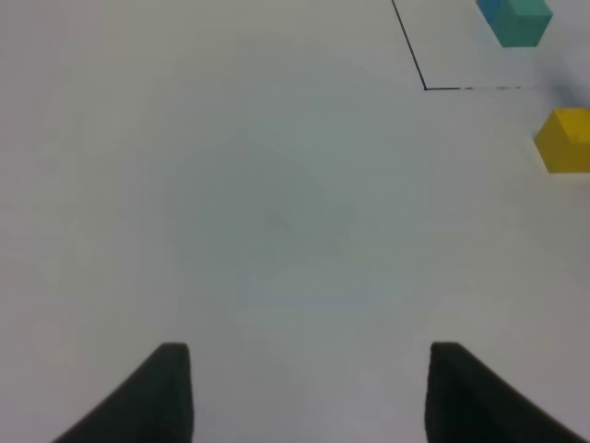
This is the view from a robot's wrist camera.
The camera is three hundred forty millimetres above the work surface.
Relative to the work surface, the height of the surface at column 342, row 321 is zero millimetres.
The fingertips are two hundred twenty-five millimetres off the work surface.
